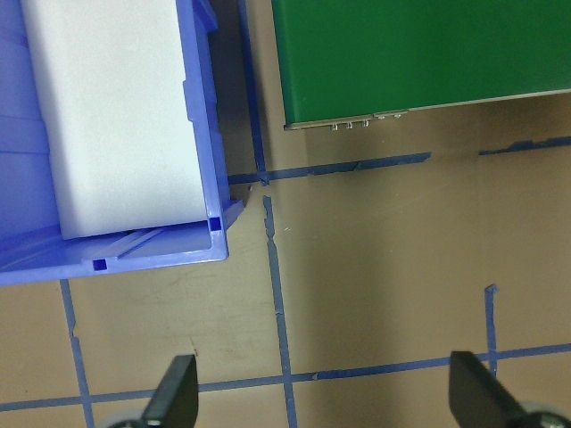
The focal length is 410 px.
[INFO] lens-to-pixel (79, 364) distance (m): 0.49
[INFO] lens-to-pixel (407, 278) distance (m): 0.47
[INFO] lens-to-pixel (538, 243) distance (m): 0.46
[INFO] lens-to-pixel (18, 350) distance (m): 0.49
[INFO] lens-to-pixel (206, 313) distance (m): 0.48
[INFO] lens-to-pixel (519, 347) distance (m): 0.48
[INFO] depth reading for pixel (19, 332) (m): 0.48
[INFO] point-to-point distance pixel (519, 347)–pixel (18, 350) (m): 0.59
